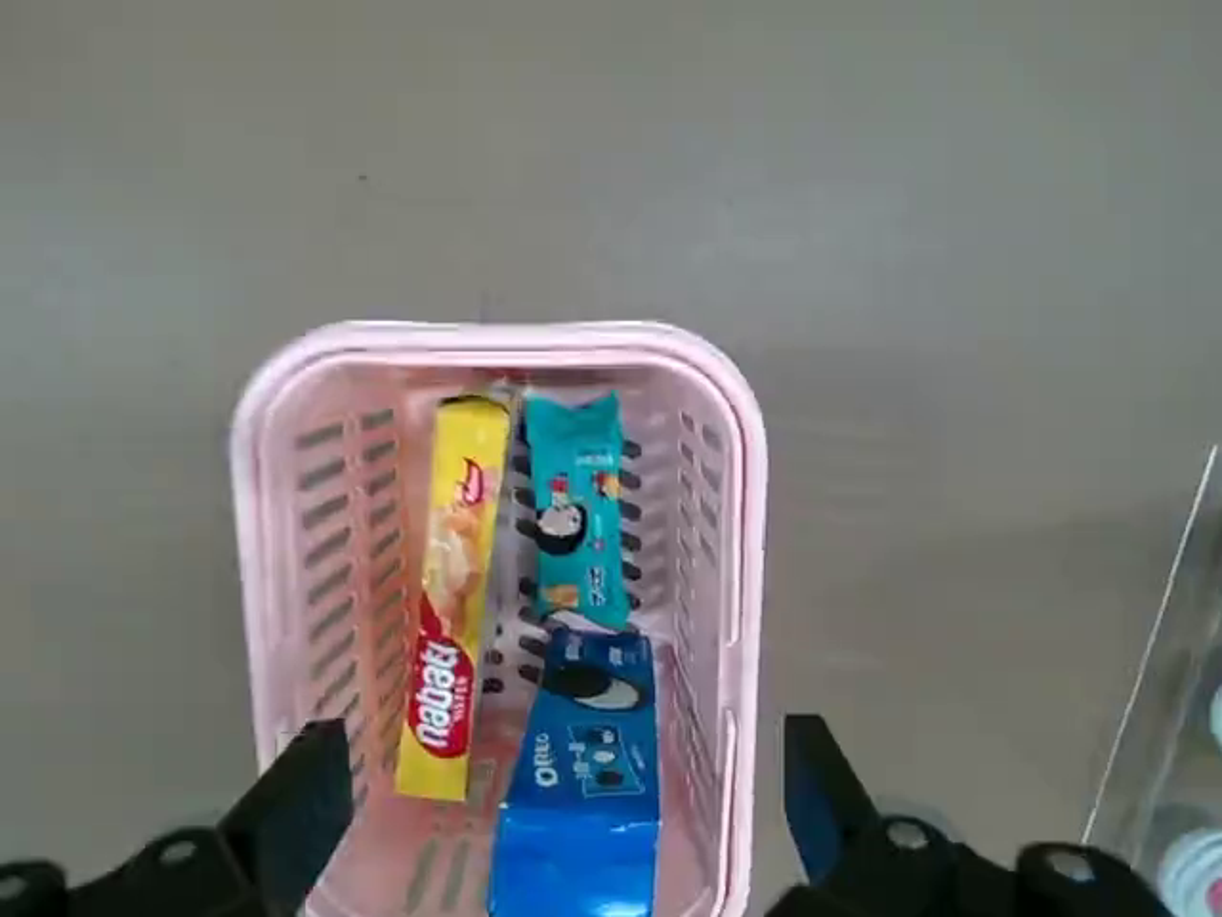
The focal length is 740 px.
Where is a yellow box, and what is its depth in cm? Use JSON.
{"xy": [453, 621], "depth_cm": 34.2}
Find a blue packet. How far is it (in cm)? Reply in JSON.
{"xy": [579, 768], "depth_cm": 30.2}
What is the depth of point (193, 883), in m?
0.091
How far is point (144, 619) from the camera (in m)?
0.447
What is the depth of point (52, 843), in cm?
47.4
